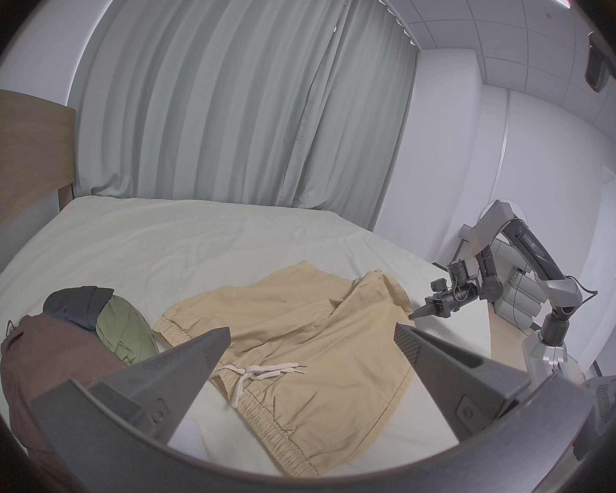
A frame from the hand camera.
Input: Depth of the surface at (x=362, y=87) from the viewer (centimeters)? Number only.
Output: 119.4
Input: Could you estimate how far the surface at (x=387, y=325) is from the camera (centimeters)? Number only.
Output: 39.5
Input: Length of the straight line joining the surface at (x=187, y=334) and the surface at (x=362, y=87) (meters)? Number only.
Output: 1.957
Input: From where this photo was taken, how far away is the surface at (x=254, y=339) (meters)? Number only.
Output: 0.243
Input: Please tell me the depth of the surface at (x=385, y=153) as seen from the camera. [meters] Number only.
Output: 1.747
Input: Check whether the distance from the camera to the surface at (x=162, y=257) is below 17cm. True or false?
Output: False.
